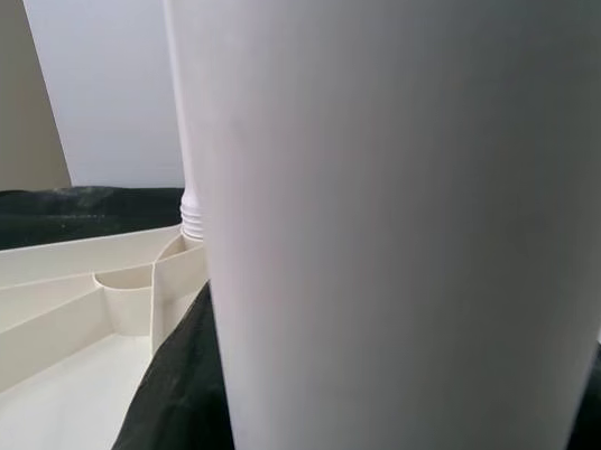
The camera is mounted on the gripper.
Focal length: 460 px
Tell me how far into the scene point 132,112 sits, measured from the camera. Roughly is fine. 44 cm.
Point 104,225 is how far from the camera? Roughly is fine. 47 cm.
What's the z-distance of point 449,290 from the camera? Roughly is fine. 5 cm.
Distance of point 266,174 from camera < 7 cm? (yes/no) Yes.
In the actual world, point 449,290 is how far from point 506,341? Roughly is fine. 1 cm.
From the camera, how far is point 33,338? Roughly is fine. 27 cm.
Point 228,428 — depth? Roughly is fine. 7 cm.
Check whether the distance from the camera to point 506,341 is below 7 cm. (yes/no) Yes.
